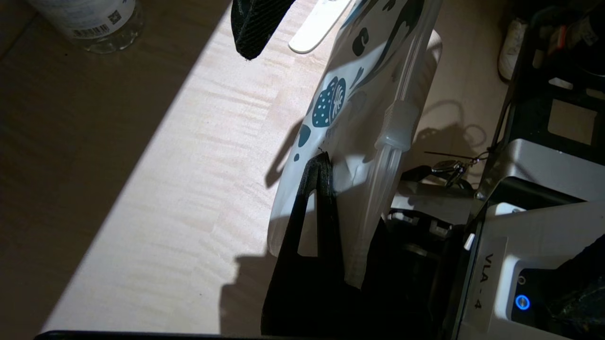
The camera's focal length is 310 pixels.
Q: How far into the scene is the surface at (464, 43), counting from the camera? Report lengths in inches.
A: approximately 48.5 in
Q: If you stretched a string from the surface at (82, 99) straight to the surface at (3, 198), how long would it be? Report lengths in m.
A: approximately 0.096 m
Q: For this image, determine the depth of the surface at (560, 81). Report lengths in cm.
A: approximately 41.1 cm
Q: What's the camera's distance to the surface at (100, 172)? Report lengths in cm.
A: approximately 24.4 cm
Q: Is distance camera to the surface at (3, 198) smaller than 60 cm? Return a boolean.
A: true
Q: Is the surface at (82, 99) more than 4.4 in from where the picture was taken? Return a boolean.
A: true
